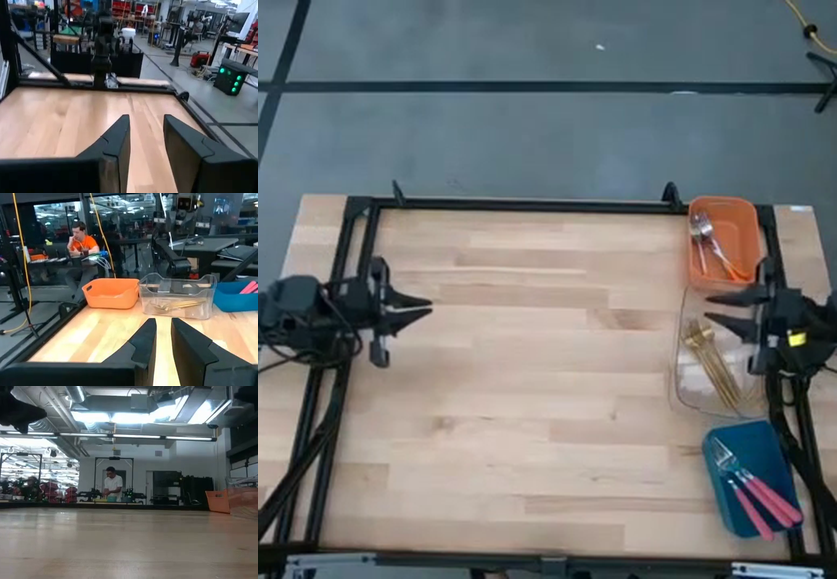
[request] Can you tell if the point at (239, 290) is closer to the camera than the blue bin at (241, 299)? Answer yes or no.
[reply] no
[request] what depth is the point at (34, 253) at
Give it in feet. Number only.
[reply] 8.4
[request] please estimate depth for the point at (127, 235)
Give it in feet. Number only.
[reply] 11.7
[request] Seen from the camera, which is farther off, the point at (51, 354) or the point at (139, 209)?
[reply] point at (139, 209)
